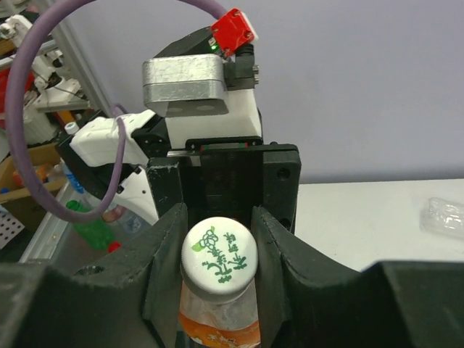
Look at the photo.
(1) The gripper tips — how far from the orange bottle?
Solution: Approximately 1.3 in
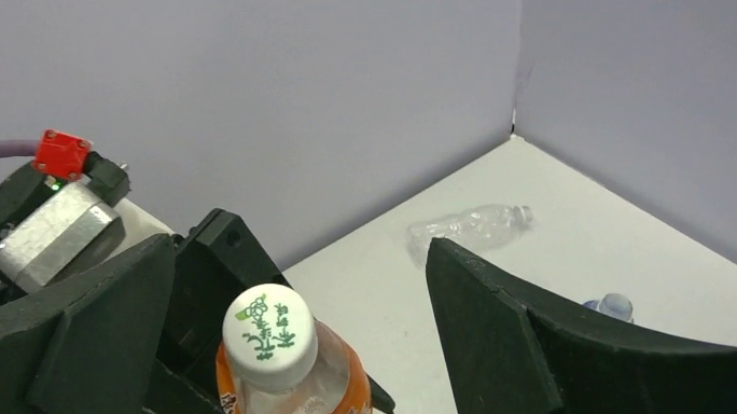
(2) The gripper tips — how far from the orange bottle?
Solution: Approximately 1.8 in
